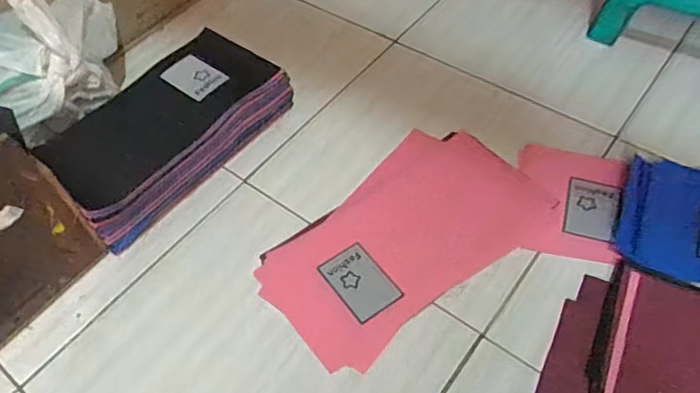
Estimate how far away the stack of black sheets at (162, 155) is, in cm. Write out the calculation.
Endpoints: (84, 215), (277, 65)
True size: about 37.3 cm
Apparent size = sqrt((277 - 84)^2 + (215 - 65)^2) = 244 px
Focal length: about 540 px
Distance = focal length * true size / apparent size = 540 * 37.3 / 244 = 82.5 cm
